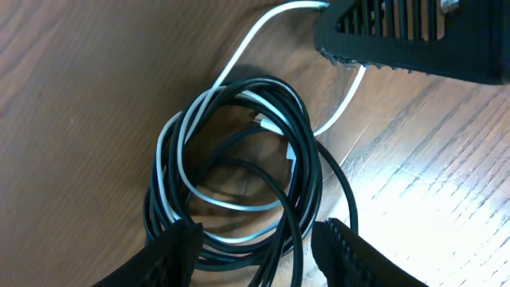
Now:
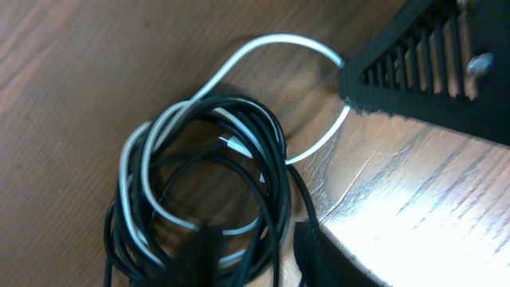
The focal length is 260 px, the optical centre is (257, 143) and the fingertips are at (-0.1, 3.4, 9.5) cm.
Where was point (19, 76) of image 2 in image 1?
[28, 54]
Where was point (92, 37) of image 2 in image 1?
[99, 14]
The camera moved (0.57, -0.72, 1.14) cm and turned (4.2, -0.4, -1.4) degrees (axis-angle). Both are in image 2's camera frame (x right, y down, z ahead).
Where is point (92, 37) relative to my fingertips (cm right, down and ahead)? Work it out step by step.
In image 1: (99, 14)
Lens distortion: small
With the camera's turn undone = (99, 14) rotated by (-4.2, 0.4, 1.4) degrees = (109, 34)
Parallax in x = 109 - 92 = 17 px
Pixels from centre = 109 - 257 = -148 px
Depth = (focal length * move right - pixels from centre * move ahead) / parallax = (260 * 0.57 - (-148) * 1.14) / 17 = (148.2 - (-168.72)) / 17 = 316.92 / 17 = 18.6 cm
Right of the camera ~ -12.0 cm
Down from the camera ~ -7.8 cm
Offset = (right, down, depth) - fingertips = (-12.0, -7.8, 18.6) - (-0.1, 3.4, 9.5) = (-11.9, -11.2, 9.1) cm
Between the fingers? no
